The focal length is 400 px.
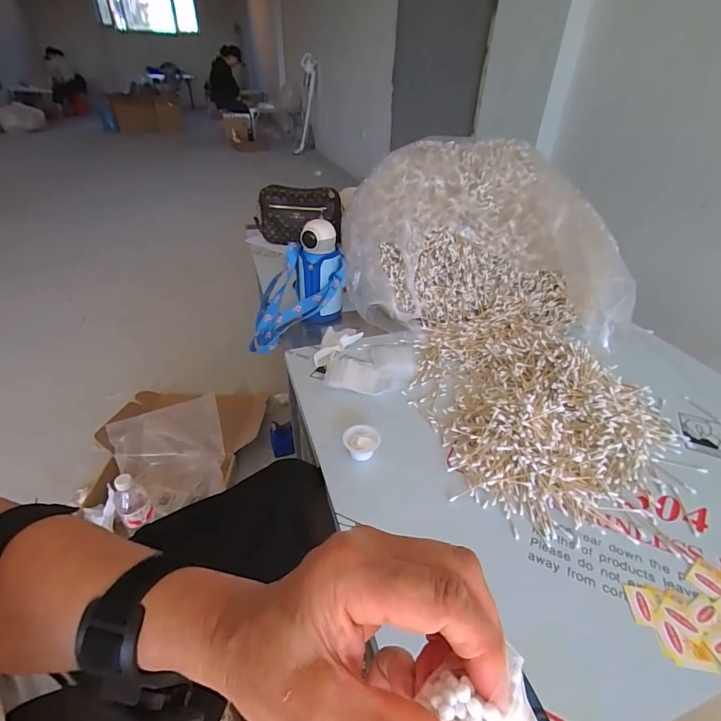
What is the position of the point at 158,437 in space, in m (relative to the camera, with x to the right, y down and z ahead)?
(-0.539, 0.204, 1.061)

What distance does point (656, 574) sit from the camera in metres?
0.456

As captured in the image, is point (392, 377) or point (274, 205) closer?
point (392, 377)

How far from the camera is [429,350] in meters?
0.788

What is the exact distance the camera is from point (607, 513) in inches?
20.19

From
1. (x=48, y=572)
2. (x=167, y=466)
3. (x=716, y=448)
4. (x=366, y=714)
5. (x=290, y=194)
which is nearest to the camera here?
(x=366, y=714)

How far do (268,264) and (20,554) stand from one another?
106.9 centimetres

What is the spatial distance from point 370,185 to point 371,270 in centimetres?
18.6

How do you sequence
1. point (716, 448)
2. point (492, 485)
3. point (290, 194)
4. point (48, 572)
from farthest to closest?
point (290, 194) → point (716, 448) → point (492, 485) → point (48, 572)

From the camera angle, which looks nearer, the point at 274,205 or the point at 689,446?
the point at 689,446

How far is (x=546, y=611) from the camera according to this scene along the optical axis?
0.426 metres

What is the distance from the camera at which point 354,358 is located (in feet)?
2.561

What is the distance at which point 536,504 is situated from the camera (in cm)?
51.6

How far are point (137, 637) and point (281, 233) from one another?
1.193 meters

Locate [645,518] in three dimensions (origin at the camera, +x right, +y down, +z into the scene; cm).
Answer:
(36.4, 20.2, 50.8)

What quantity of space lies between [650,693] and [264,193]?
1269 millimetres

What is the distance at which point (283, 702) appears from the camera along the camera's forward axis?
142 mm

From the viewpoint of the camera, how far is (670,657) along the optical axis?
39.2 centimetres

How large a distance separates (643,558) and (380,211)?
73.3cm

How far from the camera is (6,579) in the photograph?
0.692 ft

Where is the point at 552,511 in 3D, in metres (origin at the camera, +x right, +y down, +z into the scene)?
(0.247, 0.195, 0.514)

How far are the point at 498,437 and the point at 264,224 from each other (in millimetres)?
1002

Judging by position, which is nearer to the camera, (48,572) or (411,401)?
(48,572)
